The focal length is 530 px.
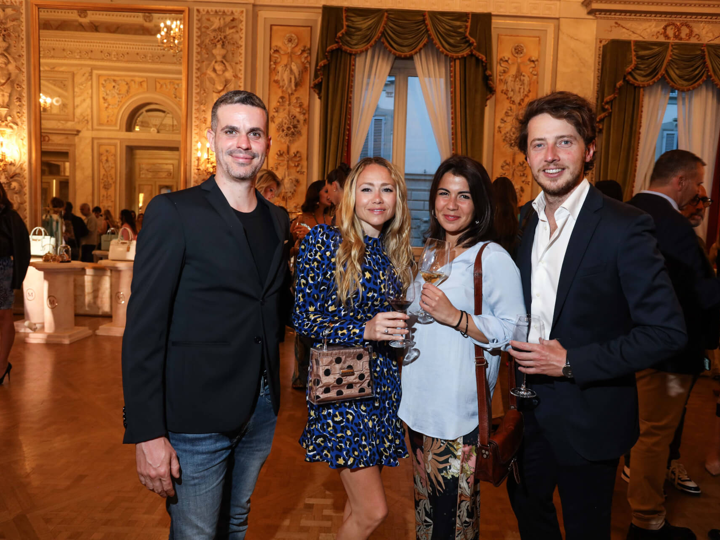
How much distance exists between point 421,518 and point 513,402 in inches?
21.7

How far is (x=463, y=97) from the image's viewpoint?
772 centimetres

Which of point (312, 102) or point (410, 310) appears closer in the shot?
point (410, 310)

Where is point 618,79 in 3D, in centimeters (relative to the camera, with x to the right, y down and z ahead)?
(378, -278, 758)

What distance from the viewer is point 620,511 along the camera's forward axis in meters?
3.12

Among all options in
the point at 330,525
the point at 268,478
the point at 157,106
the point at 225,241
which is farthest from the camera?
the point at 157,106

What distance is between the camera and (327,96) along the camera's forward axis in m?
7.71

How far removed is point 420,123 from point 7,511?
699cm

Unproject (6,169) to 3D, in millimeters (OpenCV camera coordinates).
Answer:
(-5372, -1528, 8090)

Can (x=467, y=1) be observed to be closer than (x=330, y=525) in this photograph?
No

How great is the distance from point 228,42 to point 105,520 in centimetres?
683

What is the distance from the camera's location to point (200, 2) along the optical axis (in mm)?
7757

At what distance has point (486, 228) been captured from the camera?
2.00 m

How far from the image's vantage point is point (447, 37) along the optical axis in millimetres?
7573

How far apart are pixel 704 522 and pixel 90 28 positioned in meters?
12.9

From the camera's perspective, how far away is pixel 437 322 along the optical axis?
186 centimetres

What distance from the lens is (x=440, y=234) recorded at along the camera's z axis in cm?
214

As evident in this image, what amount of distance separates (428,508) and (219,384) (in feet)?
2.84

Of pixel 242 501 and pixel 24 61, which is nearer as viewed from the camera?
pixel 242 501

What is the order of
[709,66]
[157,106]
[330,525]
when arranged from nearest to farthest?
1. [330,525]
2. [709,66]
3. [157,106]

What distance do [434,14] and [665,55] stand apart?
340 cm

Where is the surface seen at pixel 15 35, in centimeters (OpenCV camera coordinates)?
(-517, -352, 800)

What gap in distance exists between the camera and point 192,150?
7909mm
